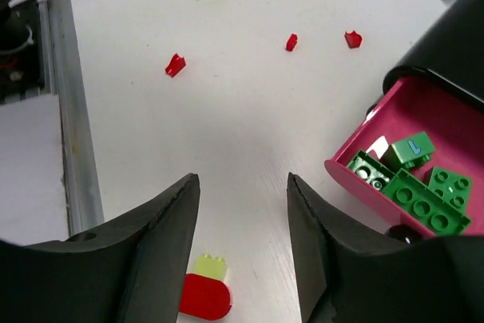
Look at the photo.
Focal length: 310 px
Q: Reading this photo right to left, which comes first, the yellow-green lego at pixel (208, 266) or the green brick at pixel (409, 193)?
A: the green brick
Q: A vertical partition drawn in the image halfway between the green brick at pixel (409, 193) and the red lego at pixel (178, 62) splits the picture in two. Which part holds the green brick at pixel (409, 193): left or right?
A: right
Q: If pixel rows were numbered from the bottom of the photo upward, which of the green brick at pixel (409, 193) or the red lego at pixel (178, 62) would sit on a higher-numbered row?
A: the red lego
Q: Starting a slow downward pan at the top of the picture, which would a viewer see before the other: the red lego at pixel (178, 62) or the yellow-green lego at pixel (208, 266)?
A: the red lego
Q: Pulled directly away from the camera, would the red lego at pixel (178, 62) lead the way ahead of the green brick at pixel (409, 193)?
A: yes
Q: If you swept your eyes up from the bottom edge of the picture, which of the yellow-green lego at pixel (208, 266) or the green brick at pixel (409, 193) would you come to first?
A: the yellow-green lego
